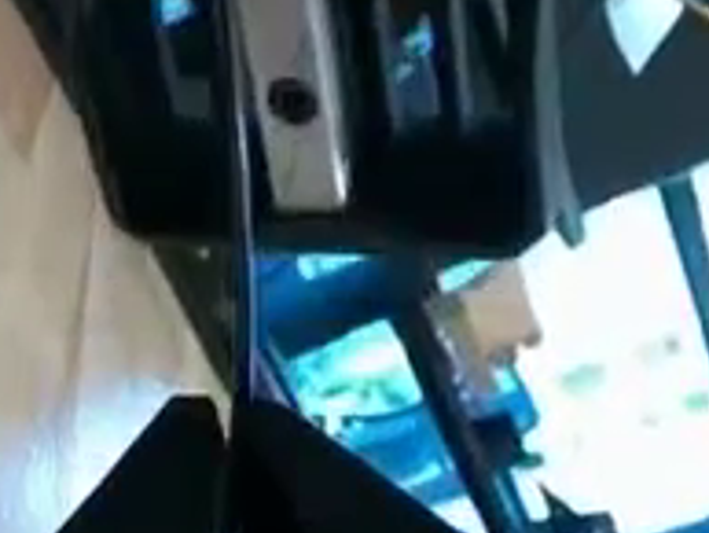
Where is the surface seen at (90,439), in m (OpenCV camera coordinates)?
(-0.082, 0.053, 0.358)

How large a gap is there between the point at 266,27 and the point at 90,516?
73 mm

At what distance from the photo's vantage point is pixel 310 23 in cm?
13.3

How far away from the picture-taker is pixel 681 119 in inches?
134.34

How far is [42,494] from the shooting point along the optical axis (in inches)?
11.79

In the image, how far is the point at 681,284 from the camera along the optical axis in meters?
3.460

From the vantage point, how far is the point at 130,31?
14.5cm

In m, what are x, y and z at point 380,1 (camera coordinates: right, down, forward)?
(0.002, -0.031, 0.143)

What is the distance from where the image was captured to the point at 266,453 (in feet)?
0.298

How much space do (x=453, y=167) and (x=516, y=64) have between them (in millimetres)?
14

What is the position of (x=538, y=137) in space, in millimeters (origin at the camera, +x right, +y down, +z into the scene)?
(20, -15, 144)

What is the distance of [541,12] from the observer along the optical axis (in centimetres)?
14.2

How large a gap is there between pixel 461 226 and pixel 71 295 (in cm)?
27.4

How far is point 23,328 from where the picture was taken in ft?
1.104

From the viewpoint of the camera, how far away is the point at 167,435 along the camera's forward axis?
0.306 ft

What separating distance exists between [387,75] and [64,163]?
33.5 cm
